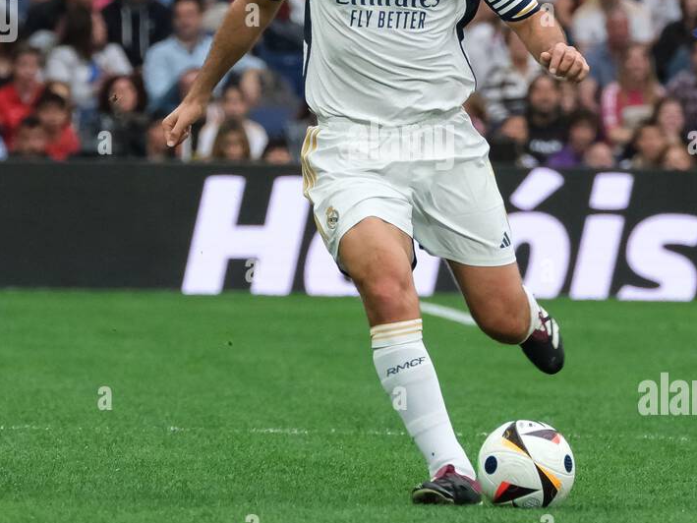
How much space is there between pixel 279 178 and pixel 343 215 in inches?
337

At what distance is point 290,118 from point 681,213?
3.25 metres

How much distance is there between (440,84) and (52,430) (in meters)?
2.50

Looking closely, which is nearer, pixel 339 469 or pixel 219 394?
pixel 339 469

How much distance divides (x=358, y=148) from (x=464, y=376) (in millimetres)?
4264

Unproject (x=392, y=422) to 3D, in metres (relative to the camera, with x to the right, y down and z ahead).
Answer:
(0.20, 0.71, 9.79)

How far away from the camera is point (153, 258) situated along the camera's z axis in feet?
53.1

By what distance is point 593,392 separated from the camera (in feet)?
36.4

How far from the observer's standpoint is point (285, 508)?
7.22 meters

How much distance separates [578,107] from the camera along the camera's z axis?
1718 centimetres

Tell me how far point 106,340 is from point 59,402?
280 centimetres

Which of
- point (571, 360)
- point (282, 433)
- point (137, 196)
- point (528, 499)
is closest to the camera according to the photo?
point (528, 499)

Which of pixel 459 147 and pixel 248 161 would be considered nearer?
pixel 459 147

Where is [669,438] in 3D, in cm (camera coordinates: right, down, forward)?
(138, 76, 944)

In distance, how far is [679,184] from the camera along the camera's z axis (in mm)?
16170

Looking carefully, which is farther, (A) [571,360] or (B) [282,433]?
(A) [571,360]

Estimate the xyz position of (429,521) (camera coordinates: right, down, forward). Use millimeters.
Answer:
(255, 822, 6968)

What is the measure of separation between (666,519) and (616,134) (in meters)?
10.6

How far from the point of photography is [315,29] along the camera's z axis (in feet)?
25.7

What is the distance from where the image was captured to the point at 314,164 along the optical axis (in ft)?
25.5

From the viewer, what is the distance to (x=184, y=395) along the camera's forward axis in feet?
35.0

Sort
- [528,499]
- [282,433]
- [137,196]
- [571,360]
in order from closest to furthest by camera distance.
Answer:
[528,499], [282,433], [571,360], [137,196]

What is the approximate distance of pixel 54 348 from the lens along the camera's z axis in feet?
41.2
